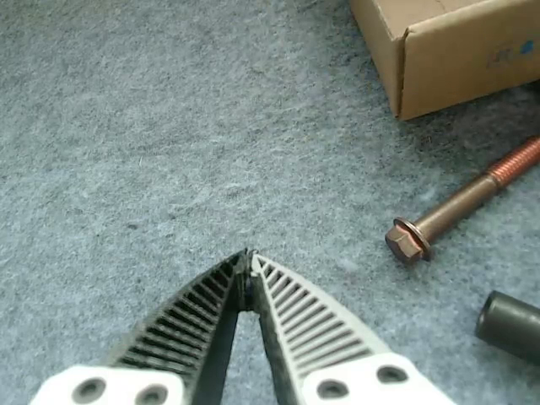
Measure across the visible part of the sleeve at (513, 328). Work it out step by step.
Actual size ≈ 1.7 cm
Edge pixels: (504, 350), (525, 303)
Size in pixels = √((525 − 504)² + (350 − 303)²) = 51 px
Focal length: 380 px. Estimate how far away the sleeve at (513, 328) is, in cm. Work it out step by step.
Distance = focal length × actual size ÷ size in pixels = 380 × 1.7 ÷ 51 = 12.7 cm
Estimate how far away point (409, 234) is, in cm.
14.5
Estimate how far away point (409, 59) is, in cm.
14.0
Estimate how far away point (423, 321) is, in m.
0.146
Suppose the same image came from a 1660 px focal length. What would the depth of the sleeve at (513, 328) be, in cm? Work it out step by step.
Distance = focal length × actual size ÷ size in pixels = 1660 × 1.7 ÷ 51 = 55.3 cm
